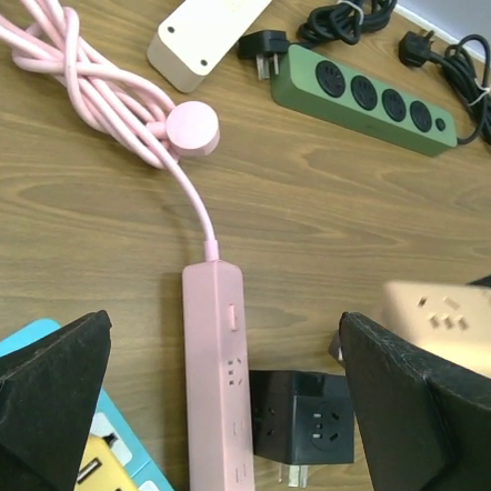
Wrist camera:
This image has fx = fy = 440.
Question: If a depth image from this camera shows near things brighter, would the green power strip at [313, 86] appear darker than the pink power strip at [222, 489]?
Answer: yes

Question: If tape were laid horizontally from the left edge of the picture, which would it reach using less tape, the green power strip at [313, 86] or the pink power strip at [222, 489]?
Answer: the pink power strip

Question: Spin the picture half a turn in its own plane. Which side of the pink power strip at [222, 489] is the green power strip at [313, 86] on then, left or right?
Answer: left

Question: If an editor dragged the two together until they overlapped, respecting occlusion by depth, which of the pink power strip at [222, 489] or the green power strip at [313, 86] would get covered?
Answer: the green power strip

